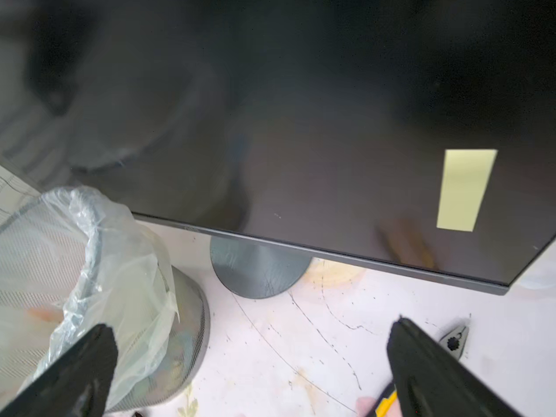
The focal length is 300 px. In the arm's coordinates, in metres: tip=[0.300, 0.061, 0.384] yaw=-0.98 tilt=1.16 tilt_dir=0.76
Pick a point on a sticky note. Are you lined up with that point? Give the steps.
Sticky note: pixel (466, 190)
Where the gripper would land, going straight down: (360, 395)
Error right in the image ≈ 0.098 m
Error up in the image ≈ 0.071 m
Image right, in the arm's axes = (cos(yaw), sin(yaw)) = (cos(-0.98), sin(-0.98)) = (0.557, -0.830)
Image up, in the arm's axes = (-sin(yaw), cos(yaw)) = (0.830, 0.557)
Move = error right * image right + error up * image up = 0.098 * (0.557, -0.830) + 0.071 * (0.830, 0.557) = (0.114, -0.042) m
Goal = tip + move = (0.300, 0.061) + (0.114, -0.042) = (0.414, 0.019) m
Distance to move = sqrt(0.114^2 + (-0.042)^2) = 0.121 m
Lined up (within 0.02 m)? 0.121 >= 0.02, so no
